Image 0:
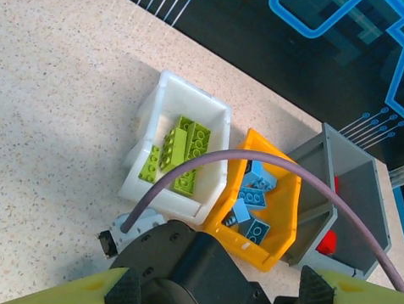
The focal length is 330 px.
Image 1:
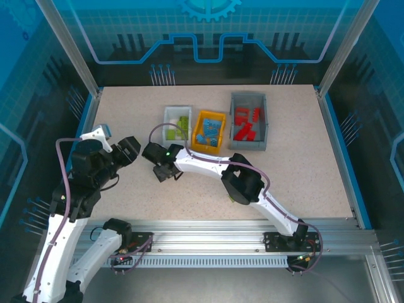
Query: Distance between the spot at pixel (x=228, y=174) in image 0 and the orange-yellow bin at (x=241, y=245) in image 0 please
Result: Approximately 103 mm.
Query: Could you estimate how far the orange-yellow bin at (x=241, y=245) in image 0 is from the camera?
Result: Close to 455 mm.
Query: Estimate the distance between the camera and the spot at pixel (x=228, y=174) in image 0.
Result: That's 485 mm.
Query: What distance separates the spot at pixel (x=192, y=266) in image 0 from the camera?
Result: That's 168 mm.
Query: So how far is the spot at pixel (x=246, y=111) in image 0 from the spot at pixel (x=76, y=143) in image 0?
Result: That's roughly 356 mm.
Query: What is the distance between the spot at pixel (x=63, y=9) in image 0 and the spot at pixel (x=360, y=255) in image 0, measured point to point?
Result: Roughly 636 mm in a straight line.
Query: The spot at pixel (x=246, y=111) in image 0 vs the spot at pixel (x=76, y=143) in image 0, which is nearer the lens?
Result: The spot at pixel (x=76, y=143) in image 0 is closer to the camera.
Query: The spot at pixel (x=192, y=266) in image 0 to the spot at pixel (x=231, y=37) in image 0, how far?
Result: It comes to 576 mm.
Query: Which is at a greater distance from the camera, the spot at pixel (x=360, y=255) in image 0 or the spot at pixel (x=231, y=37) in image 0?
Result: The spot at pixel (x=231, y=37) in image 0 is further.
